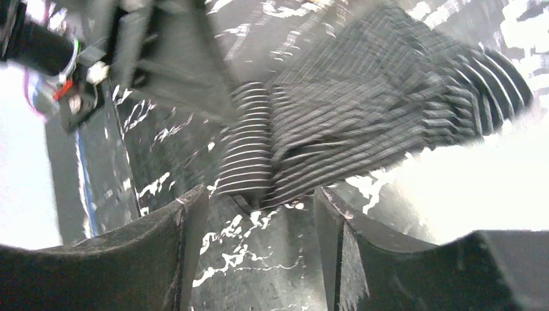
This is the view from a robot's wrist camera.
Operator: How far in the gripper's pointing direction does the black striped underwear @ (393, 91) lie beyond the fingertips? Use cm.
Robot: 7.1 centimetres
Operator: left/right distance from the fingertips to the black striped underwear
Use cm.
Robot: right: 8.8 centimetres
